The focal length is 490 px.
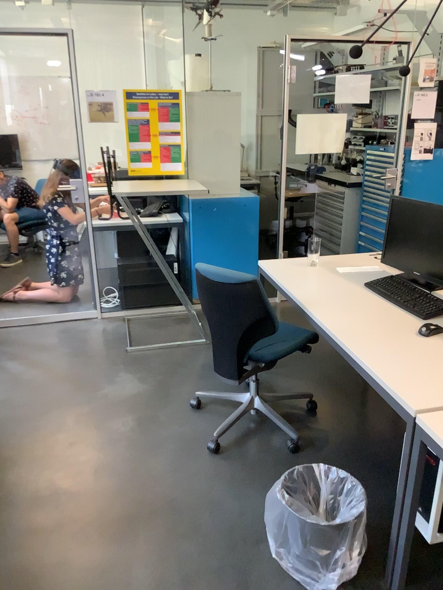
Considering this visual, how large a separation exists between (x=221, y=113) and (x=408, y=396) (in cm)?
286

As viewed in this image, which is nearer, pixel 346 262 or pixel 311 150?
pixel 346 262

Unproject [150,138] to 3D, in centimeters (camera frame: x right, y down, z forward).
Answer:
(-52, -111, 363)

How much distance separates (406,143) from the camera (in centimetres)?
416

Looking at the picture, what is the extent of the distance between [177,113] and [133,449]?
8.14 ft

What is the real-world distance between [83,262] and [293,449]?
8.06 ft

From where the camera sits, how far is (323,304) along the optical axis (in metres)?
2.23

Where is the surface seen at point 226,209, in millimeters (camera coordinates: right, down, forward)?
(45, -639, 3986)

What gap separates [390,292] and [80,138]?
7.91ft

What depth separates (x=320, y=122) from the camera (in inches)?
156

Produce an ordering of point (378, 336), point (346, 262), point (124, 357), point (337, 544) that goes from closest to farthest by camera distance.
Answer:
point (337, 544)
point (378, 336)
point (346, 262)
point (124, 357)

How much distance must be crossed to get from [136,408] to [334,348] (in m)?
1.33

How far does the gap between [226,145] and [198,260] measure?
3.09 ft

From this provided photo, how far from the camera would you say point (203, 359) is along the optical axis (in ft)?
10.8

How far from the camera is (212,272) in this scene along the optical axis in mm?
2100

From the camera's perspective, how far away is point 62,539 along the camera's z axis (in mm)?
1905

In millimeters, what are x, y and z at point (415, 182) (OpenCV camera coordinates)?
(1625, -889, 4105)

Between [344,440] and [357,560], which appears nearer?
[357,560]

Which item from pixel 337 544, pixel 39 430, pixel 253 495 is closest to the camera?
pixel 337 544

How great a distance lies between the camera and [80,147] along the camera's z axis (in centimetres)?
352

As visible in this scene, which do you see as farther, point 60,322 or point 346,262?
point 60,322

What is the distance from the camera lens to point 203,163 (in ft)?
12.7

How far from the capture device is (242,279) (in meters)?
2.10
